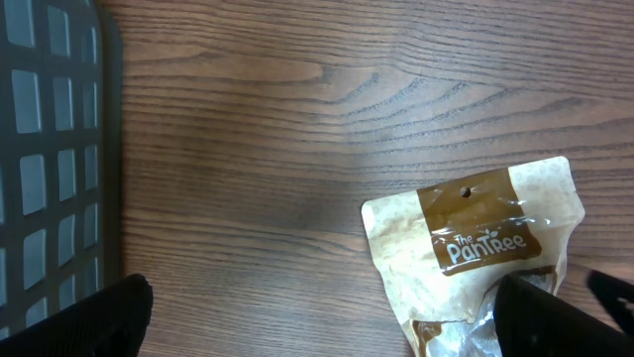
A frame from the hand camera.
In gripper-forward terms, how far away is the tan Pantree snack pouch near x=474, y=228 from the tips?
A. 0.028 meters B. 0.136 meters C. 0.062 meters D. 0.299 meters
B
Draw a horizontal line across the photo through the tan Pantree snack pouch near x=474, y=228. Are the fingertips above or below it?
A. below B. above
A
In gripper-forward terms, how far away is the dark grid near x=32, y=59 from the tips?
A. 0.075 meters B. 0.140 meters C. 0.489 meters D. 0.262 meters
A
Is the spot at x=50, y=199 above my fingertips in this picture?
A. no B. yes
B
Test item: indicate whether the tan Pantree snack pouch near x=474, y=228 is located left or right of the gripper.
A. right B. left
A
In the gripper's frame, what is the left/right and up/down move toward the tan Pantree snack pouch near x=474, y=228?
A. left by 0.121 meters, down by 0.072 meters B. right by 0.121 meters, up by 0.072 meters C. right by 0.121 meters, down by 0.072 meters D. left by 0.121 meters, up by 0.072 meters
C
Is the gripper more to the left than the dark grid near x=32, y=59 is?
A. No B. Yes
A
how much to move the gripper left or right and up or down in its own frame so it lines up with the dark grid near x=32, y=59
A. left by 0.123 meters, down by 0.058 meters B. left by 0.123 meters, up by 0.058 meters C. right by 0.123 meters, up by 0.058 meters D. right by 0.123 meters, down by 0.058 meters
B
